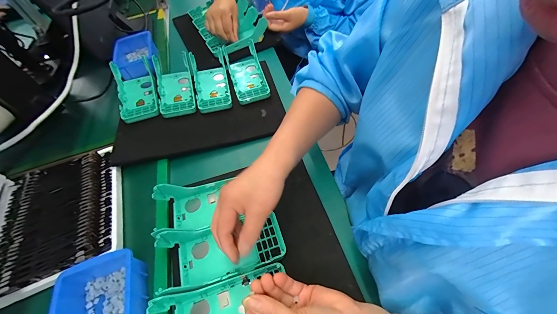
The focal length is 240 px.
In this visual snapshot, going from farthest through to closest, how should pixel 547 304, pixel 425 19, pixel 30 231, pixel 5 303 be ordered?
pixel 30 231, pixel 5 303, pixel 425 19, pixel 547 304

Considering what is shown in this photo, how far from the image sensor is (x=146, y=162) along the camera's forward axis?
469mm

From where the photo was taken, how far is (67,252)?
363 mm

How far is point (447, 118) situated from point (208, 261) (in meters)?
0.347

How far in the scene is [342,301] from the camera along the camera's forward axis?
25.8cm

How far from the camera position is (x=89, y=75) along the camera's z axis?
2.232ft

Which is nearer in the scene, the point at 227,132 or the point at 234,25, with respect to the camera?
the point at 227,132

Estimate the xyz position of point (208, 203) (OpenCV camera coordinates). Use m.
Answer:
(-0.118, 0.079, 0.413)

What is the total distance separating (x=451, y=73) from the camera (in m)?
0.155

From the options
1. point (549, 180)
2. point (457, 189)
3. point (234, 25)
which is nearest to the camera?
point (549, 180)

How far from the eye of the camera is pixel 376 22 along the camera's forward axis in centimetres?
28.0

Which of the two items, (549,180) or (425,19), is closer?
(549,180)

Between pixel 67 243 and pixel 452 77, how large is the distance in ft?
1.675

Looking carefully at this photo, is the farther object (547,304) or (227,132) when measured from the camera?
(227,132)

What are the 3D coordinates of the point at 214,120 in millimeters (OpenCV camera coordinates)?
(-138, -78, 525)

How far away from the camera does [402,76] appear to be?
244mm

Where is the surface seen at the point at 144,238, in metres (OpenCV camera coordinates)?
(-0.214, 0.129, 0.390)

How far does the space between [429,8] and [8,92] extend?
755 millimetres

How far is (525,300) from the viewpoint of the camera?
15.6cm

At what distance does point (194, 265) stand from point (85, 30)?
53.8cm

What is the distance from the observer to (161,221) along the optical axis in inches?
16.20

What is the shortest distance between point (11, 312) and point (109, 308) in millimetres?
160

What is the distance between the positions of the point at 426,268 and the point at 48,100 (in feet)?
2.627
